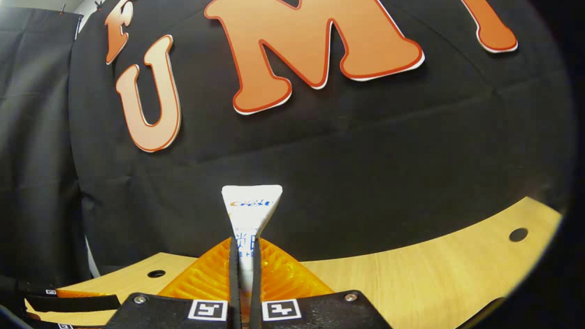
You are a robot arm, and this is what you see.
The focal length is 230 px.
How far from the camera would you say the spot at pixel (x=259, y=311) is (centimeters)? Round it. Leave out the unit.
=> 7
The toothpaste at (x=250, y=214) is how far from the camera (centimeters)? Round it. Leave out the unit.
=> 16
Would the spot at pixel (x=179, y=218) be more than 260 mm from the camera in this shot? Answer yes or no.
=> Yes
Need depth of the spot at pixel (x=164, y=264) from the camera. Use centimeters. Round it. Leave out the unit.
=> 53
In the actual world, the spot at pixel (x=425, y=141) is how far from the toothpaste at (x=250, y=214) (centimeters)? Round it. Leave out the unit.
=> 33
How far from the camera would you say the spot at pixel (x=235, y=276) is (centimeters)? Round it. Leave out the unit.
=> 10
